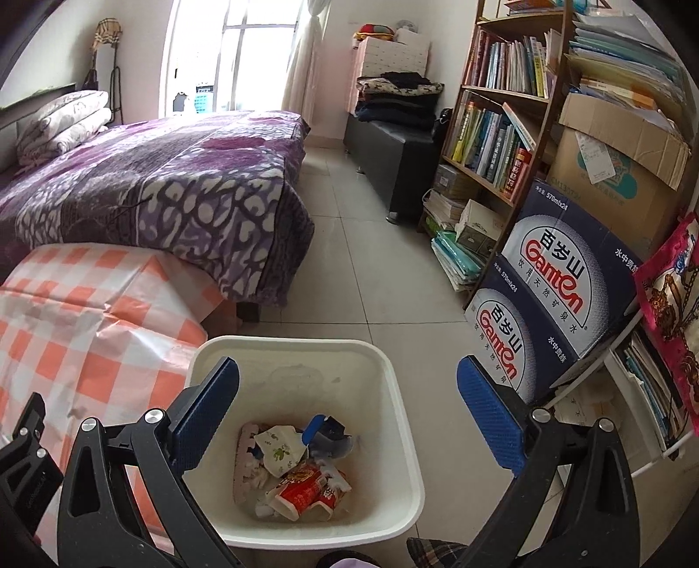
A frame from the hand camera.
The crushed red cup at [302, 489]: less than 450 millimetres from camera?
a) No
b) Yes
b) Yes
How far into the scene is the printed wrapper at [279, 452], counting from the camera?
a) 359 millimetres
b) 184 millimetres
a) 359 millimetres
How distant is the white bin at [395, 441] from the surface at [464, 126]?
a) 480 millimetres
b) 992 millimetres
b) 992 millimetres
